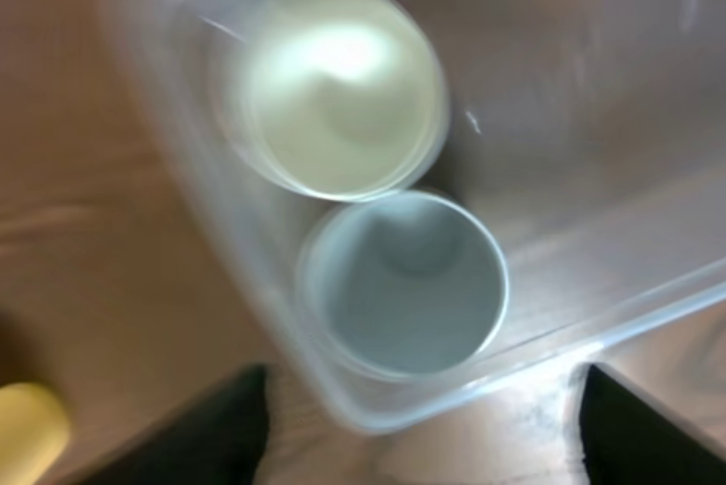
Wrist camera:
Along where the gripper points, the separation between its tips and the white cup at column 401, row 275 is 15.6 centimetres.
Using the gripper's own axes, the move from the fingertips to the yellow cup at column 3, row 432 is 23.2 centimetres to the left, 15.5 centimetres down and 11.8 centimetres forward.
Laterally, the white cup at column 401, row 275 lies away from the gripper tips by 0.8 centimetres to the left.
